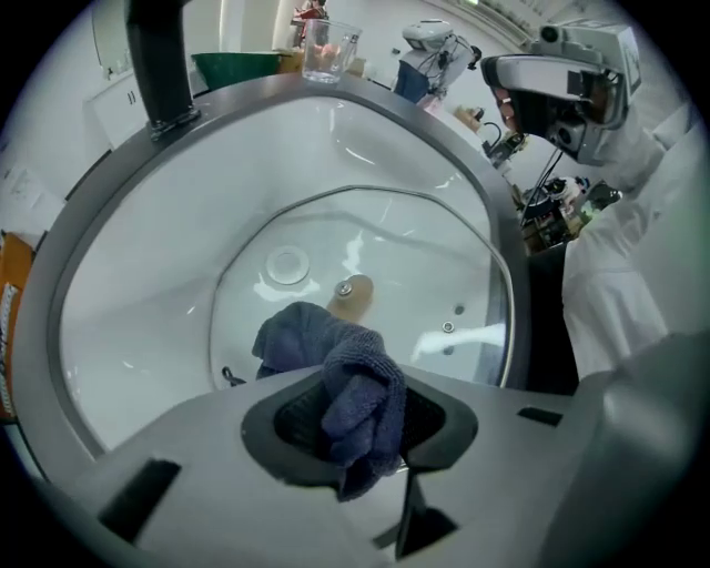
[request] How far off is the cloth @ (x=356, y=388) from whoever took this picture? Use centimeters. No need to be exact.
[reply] around 8 centimeters
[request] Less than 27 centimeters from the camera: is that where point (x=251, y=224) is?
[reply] yes
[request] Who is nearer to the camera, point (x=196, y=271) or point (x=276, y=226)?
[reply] point (x=196, y=271)
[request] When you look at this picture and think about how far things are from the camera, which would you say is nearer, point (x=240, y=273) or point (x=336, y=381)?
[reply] point (x=336, y=381)
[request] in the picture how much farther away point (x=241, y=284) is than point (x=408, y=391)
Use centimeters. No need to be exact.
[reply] around 12 centimeters
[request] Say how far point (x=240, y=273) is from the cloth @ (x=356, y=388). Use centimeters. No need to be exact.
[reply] around 20 centimeters
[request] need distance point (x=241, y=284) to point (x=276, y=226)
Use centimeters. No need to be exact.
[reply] around 10 centimeters
